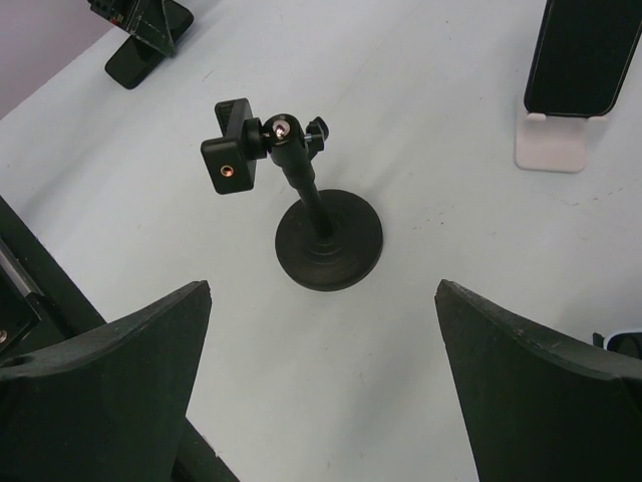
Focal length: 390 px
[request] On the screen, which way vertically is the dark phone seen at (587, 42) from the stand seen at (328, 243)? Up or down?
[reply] up
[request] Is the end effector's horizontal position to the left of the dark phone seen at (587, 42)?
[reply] yes
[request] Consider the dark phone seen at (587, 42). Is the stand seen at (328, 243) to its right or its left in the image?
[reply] left
